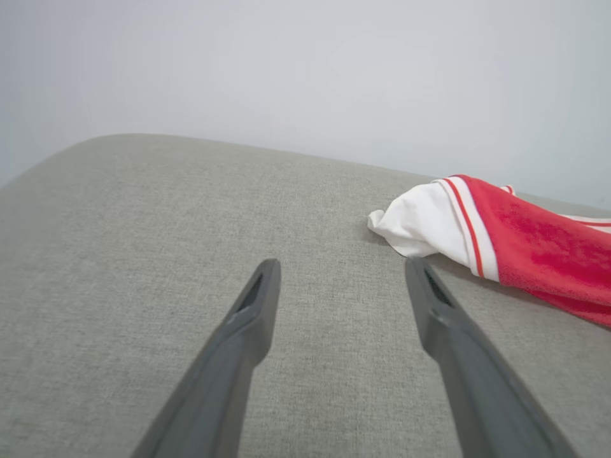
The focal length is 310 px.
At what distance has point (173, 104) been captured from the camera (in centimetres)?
50.2

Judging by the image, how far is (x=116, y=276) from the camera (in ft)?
0.759

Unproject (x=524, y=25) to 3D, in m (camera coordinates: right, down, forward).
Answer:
(0.316, -0.296, 0.404)

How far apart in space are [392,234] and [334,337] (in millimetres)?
97

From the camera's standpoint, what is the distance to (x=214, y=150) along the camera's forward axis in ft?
1.303

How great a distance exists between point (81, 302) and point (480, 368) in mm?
233

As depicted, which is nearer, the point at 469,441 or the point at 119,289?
the point at 469,441

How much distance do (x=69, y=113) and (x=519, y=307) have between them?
65.6cm

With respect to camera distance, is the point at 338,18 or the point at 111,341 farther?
the point at 338,18

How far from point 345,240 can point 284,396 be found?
0.440 feet

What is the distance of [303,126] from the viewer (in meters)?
0.511

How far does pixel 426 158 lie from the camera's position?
1.743 ft

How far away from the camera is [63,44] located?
0.457 metres

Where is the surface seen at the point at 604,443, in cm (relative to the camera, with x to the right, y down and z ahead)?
(17.5, 12.8, 16.0)

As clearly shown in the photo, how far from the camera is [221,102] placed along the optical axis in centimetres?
49.5

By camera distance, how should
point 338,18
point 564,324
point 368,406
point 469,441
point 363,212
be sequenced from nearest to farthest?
point 469,441, point 368,406, point 564,324, point 363,212, point 338,18

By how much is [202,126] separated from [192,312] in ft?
1.280

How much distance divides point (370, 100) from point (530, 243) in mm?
344

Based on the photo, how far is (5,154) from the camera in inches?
22.31

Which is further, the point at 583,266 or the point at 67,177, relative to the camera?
the point at 67,177

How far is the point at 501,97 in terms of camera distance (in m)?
0.464

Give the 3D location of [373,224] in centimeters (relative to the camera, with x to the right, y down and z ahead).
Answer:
(5.7, -0.4, 25.9)

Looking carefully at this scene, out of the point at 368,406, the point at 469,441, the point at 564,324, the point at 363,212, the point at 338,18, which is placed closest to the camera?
the point at 469,441
